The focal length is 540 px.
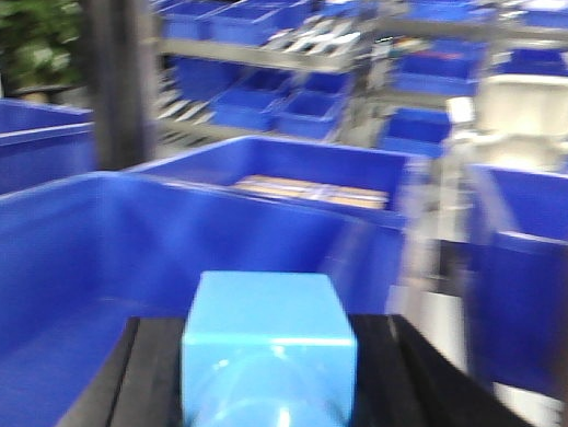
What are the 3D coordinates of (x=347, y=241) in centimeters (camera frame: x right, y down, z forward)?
(5.8, 2.6, 49.6)

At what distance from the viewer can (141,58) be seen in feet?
2.590

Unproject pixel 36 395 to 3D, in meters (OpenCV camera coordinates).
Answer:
(-0.214, 0.158, 0.465)

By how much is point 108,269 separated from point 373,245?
1.024 ft

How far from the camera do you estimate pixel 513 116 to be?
2.243 metres

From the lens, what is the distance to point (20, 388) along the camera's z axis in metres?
0.471

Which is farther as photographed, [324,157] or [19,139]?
[324,157]

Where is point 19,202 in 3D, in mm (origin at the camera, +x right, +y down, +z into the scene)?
(-246, -11, 496)

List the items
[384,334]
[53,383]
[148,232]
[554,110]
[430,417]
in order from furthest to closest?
[554,110]
[148,232]
[53,383]
[384,334]
[430,417]

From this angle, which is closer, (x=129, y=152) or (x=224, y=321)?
(x=224, y=321)

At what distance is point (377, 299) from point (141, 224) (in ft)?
0.918

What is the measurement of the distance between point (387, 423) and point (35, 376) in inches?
19.07

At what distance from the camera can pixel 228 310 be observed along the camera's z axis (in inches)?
3.96

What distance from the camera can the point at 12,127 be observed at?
3.445 ft

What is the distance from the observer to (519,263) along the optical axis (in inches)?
22.29

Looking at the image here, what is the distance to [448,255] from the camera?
40.18 inches

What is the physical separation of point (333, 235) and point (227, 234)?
11.9cm

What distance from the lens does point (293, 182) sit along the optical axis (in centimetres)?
102.3

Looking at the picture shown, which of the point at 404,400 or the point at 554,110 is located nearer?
the point at 404,400

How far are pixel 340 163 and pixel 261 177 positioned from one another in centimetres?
15.4

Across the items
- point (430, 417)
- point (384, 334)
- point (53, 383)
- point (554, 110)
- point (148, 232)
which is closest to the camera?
point (430, 417)

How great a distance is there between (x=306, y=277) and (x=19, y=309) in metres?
0.479

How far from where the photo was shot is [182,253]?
24.55 inches
